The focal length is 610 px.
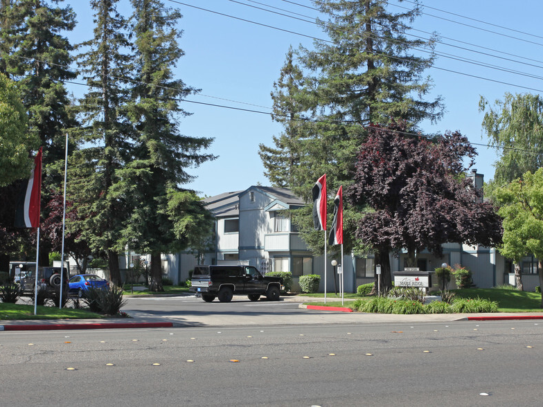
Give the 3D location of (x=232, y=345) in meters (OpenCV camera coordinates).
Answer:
(-0.82, 2.98, 12.93)

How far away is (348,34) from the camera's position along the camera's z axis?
3717 cm

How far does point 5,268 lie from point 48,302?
30984 mm

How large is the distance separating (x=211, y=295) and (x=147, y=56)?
1892 cm

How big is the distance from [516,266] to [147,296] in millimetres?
26016

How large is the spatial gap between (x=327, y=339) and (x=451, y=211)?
16.1m

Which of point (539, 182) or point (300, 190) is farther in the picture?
point (300, 190)

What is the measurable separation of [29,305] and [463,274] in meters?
33.0

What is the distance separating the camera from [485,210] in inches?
1183

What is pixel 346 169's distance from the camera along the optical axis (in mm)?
36263

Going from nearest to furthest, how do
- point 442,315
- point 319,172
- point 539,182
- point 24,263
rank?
point 442,315 < point 539,182 < point 319,172 < point 24,263

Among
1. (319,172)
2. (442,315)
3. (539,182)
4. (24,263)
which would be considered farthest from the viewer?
(24,263)

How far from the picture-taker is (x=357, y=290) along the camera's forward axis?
43.2 m

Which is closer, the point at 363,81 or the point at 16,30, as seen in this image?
the point at 363,81

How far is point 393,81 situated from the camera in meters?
37.6

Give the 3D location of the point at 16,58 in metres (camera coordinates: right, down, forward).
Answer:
(-19.42, -11.07, 46.72)

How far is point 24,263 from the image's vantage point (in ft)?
149

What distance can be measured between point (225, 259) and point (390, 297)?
23.2m

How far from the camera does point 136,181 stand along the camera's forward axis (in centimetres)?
4166

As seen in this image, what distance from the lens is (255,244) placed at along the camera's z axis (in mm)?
46116

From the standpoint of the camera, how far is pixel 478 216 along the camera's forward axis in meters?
29.0

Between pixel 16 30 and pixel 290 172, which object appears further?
pixel 16 30

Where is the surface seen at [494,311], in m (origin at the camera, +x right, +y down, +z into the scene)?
(9.62, 4.68, 26.66)
